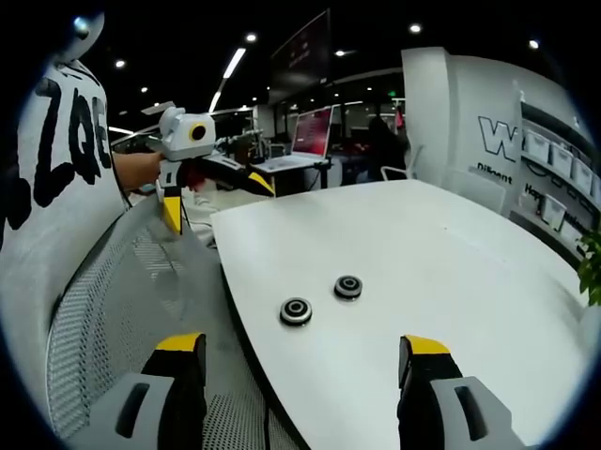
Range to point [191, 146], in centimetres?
22.5

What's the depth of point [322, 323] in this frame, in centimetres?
25.1

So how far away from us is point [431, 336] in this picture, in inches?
8.3

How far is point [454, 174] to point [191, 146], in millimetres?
2345

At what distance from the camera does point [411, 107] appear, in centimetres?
177.6

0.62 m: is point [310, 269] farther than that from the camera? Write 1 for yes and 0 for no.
0

